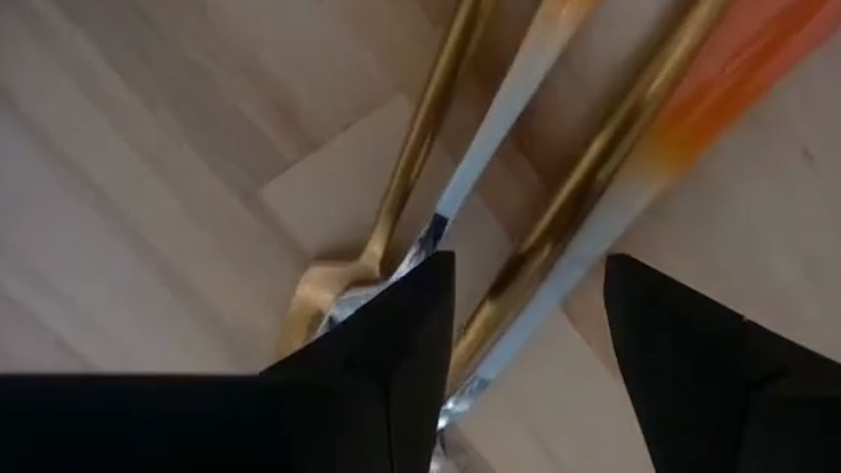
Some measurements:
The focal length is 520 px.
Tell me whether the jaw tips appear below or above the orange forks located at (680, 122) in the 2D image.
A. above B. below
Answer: B
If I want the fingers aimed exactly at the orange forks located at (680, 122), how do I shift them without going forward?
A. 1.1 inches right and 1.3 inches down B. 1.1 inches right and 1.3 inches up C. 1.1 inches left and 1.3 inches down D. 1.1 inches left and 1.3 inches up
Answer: B
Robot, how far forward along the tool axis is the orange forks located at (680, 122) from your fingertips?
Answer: 0.2 inches.
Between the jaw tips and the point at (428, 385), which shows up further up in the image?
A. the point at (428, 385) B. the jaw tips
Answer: B
